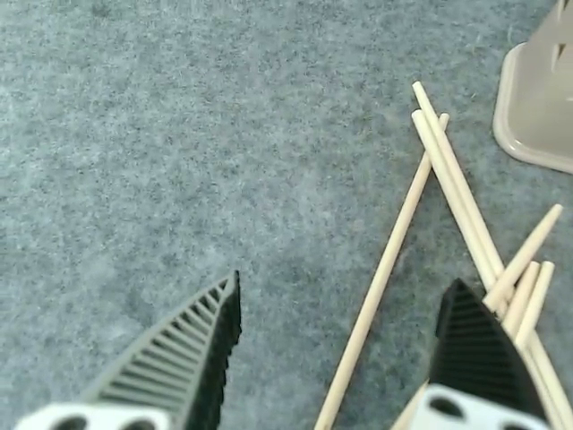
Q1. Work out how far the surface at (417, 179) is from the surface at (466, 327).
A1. 4.1in

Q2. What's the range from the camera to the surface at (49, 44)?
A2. 8.7in

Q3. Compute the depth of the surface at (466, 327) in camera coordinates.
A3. 4.0in

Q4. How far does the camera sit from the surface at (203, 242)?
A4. 7.3in

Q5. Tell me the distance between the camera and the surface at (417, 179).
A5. 7.7in

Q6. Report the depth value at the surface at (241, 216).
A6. 7.5in

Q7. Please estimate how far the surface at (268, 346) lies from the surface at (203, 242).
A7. 2.2in

